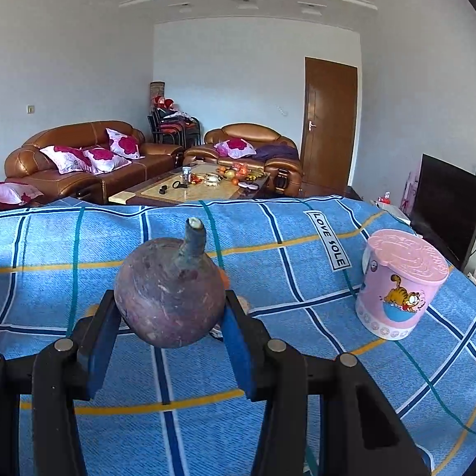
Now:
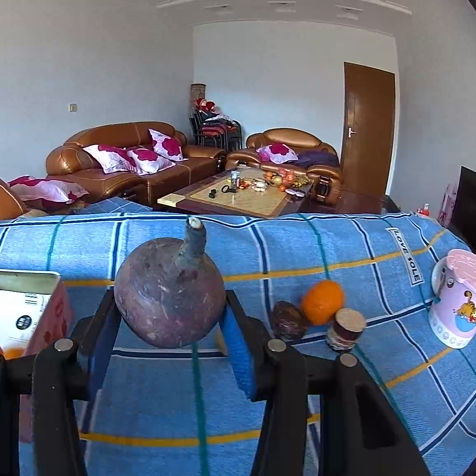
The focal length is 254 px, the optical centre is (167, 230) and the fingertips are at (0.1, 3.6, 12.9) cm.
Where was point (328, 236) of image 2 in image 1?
[224, 220]
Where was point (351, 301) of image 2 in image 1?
[250, 287]
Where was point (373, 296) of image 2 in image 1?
[279, 283]
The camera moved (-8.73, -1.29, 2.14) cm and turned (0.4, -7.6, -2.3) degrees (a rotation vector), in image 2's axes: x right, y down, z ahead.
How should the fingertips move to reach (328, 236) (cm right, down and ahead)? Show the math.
In image 1: (224, 220)
Lens distortion: too large to triangulate
Depth by eye ≈ 26.0 cm
Right of the camera ≈ 19.3 cm
Down from the camera ≈ 0.7 cm
From the fingertips = (right, down, depth) - fingertips = (19.3, 0.7, 26.0) - (0.1, 3.6, 12.9) = (19.2, -2.9, 13.1) cm
Is that point where the fingertips would close? no
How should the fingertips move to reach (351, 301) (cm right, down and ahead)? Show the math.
In image 1: (250, 287)
Lens distortion: too large to triangulate
Depth by eye ≈ 21.9 cm
Right of the camera ≈ 20.5 cm
Down from the camera ≈ 7.9 cm
From the fingertips = (right, down, depth) - fingertips = (20.5, 7.9, 21.9) - (0.1, 3.6, 12.9) = (20.4, 4.3, 9.0) cm
Is that point where the fingertips would close? no
